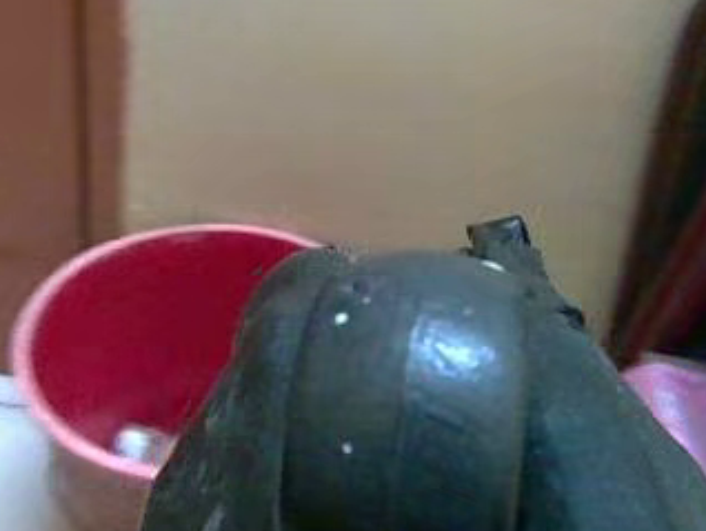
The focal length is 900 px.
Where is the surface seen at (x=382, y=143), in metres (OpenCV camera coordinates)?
(0.026, -0.104, 0.758)

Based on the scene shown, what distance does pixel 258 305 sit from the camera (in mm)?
81

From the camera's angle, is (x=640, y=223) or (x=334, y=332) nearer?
(x=334, y=332)

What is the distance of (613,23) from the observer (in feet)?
2.202

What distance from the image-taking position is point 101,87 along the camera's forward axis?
74.8 cm

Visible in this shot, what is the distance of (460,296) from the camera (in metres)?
0.065

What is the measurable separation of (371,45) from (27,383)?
0.363m

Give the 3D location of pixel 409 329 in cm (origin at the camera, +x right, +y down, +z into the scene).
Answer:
(0.4, 0.4, 6.3)

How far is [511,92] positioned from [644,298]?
0.638 ft

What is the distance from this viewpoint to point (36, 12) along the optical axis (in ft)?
2.321

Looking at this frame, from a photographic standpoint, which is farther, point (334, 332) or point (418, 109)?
point (418, 109)

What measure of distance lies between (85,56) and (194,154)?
0.400 feet

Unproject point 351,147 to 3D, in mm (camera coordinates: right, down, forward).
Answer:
(0, -101, 763)

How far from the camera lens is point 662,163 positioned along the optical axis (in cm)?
69.5

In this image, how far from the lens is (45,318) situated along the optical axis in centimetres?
72.7

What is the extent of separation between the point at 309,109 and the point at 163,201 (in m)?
0.171

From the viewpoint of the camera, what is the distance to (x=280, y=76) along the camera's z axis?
726 millimetres

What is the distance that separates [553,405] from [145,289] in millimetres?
772

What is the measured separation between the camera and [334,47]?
2.306 ft

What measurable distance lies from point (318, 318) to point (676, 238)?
0.680m
